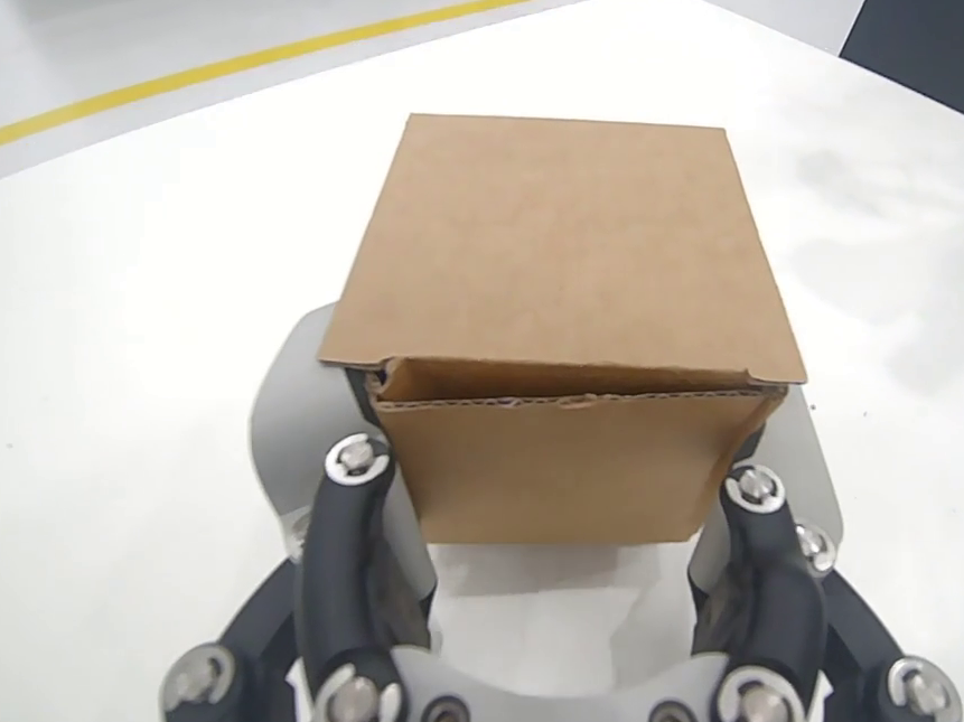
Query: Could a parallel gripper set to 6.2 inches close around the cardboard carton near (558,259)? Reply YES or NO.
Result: YES
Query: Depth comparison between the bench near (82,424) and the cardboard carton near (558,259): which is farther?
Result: bench
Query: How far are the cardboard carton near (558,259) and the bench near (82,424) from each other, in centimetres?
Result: 18.3
